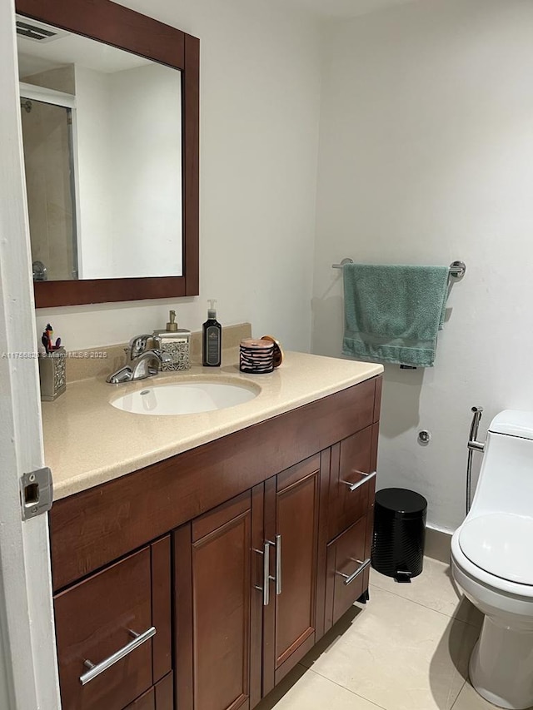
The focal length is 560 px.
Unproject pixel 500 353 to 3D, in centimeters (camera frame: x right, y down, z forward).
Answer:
(87, -1, 209)

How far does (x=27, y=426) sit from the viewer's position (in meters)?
0.70

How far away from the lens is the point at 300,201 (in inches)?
91.9

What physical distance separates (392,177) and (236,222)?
0.68m

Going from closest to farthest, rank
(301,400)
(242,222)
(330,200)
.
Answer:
(301,400) → (242,222) → (330,200)

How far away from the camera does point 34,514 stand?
2.40ft

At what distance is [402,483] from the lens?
2.39m

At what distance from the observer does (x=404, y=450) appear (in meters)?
2.36

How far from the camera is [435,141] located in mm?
2111

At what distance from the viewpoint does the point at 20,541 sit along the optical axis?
0.72 m

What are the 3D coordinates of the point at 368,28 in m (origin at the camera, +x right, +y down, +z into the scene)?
(0.40, -1.28, 2.20)

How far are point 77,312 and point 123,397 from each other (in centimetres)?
27

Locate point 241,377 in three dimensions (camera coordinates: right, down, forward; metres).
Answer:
(-0.07, 0.07, 1.66)

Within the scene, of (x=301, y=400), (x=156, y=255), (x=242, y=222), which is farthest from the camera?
(x=242, y=222)

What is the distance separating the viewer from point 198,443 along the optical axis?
1146 mm

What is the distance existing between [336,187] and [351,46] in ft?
1.79

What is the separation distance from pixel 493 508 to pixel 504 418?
0.32 metres

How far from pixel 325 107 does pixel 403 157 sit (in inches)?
16.6

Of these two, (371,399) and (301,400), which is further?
(371,399)

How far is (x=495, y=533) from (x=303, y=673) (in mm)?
731

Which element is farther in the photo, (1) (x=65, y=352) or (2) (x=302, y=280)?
(2) (x=302, y=280)

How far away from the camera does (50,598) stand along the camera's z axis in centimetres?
79
